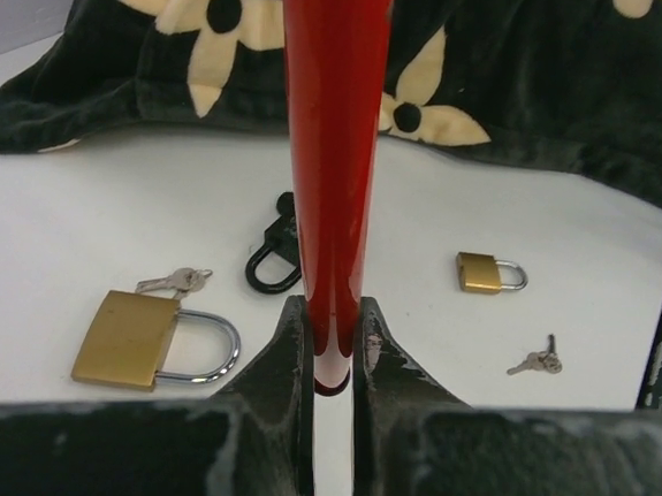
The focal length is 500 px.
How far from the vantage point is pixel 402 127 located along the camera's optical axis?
0.510 m

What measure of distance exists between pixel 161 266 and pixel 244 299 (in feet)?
0.234

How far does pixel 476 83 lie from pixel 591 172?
0.163 meters

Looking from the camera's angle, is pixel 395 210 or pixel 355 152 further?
pixel 395 210

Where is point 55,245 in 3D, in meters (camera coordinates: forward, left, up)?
(0.391, 0.214, 0.002)

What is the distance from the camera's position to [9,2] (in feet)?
1.856

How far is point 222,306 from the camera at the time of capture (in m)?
0.372

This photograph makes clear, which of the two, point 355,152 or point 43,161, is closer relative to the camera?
point 355,152

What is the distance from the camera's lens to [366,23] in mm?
54

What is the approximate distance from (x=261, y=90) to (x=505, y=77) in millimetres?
230

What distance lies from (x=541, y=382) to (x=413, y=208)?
0.615ft

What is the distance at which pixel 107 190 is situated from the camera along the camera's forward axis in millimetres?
436

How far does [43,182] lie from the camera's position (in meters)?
0.434

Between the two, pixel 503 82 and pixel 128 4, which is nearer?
pixel 128 4

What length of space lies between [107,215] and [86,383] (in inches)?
5.99

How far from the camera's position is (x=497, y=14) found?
442mm

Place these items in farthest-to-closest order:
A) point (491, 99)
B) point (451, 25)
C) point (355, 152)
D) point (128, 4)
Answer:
point (491, 99) → point (451, 25) → point (128, 4) → point (355, 152)

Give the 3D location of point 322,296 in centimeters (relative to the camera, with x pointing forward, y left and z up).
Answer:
(9.9, 0.2, -1.0)

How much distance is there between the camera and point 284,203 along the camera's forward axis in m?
0.437

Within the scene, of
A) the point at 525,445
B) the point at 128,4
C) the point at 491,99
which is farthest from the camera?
the point at 491,99

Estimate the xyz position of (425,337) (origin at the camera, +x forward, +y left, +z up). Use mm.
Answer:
(373, -71, -67)

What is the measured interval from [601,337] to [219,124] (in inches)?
14.96

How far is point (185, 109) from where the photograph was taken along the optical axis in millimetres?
451
